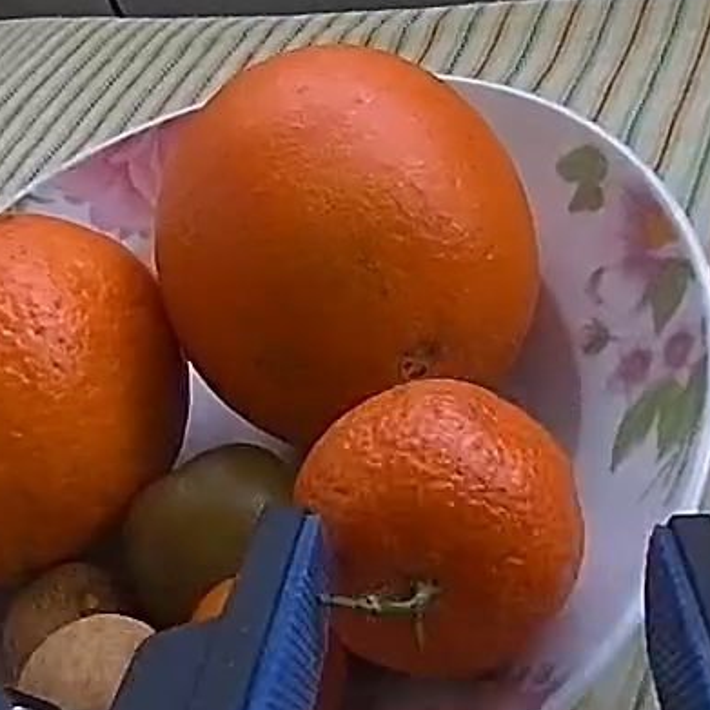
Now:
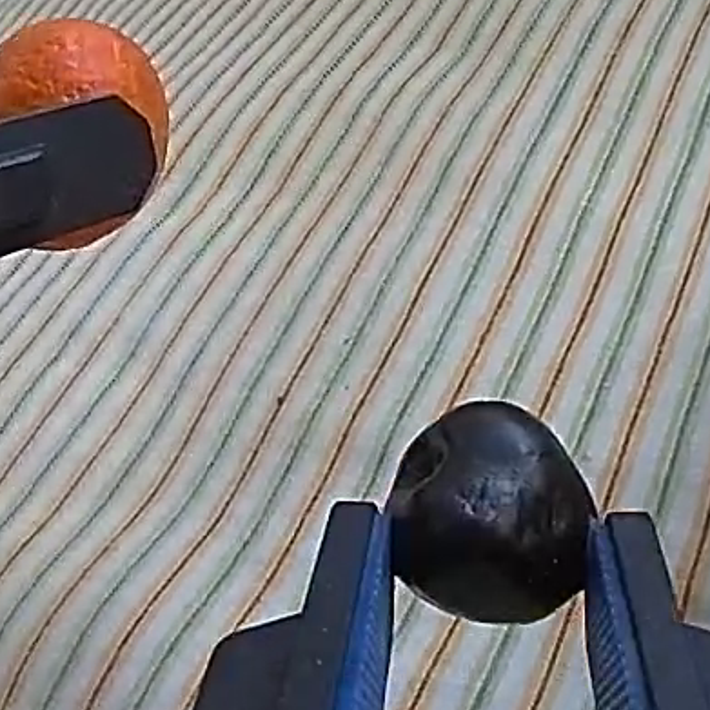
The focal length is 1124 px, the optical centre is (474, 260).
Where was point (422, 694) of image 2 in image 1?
out of view
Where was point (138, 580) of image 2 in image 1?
out of view
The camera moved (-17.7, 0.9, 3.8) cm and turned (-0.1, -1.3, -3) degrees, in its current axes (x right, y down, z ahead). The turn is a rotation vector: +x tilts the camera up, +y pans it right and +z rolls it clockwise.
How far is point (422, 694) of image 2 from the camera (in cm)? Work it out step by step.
Same point in image 1: out of view, so can't triangulate
Estimated depth ≈ 17.2 cm
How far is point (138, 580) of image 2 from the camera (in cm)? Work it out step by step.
Same point in image 1: out of view, so can't triangulate
Estimated depth ≈ 20.1 cm
